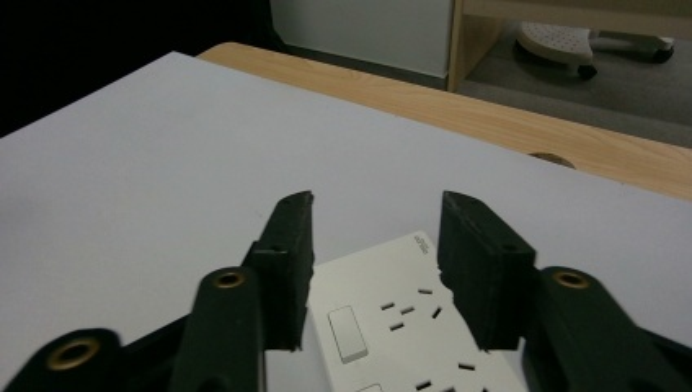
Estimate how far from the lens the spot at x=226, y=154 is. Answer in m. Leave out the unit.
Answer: 0.355
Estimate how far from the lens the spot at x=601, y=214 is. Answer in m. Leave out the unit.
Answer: 0.253
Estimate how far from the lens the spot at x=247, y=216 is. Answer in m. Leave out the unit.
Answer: 0.292
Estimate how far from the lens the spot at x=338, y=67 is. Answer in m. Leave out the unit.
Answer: 0.499
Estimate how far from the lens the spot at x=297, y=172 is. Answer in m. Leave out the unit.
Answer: 0.323
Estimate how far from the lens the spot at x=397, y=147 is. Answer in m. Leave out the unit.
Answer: 0.331
